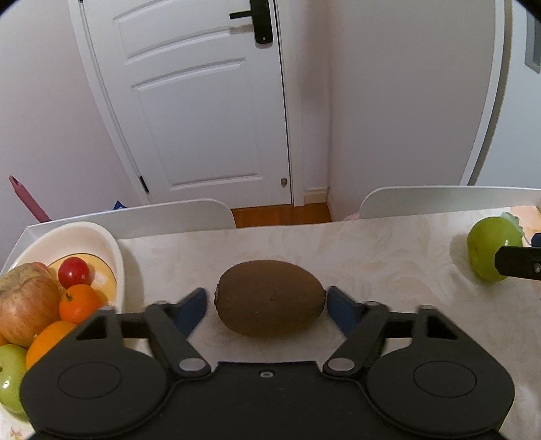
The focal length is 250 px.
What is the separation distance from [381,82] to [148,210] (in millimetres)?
520

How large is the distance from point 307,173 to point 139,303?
1.107 metres

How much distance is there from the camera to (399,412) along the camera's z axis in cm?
4.0

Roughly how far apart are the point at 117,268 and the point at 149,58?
3.230 feet

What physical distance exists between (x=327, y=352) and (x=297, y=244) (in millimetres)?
86

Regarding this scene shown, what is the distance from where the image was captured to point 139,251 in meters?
0.205

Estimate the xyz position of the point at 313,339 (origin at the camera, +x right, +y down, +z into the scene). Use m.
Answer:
(0.028, 0.064, 0.145)

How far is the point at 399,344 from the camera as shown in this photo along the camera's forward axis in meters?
0.135

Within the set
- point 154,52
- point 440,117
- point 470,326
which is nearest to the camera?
point 470,326

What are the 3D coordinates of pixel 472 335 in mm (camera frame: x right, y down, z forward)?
(145, 71, 124)

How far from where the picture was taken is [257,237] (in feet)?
0.660

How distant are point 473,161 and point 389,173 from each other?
27.2 cm

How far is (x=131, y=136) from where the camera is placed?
982 millimetres

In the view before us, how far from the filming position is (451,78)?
213 millimetres

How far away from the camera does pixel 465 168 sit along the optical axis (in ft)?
0.791

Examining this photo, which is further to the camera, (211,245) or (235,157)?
(235,157)

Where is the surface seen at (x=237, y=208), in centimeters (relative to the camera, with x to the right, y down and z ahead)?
(-16.3, -14.4, 133.8)

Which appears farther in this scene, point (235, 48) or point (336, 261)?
point (235, 48)

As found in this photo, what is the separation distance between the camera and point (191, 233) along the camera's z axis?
20.8 cm

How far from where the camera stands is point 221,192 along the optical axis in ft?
4.109

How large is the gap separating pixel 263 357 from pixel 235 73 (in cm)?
97.0

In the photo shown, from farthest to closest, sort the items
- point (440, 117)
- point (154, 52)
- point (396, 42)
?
1. point (154, 52)
2. point (396, 42)
3. point (440, 117)

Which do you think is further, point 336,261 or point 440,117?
point 440,117
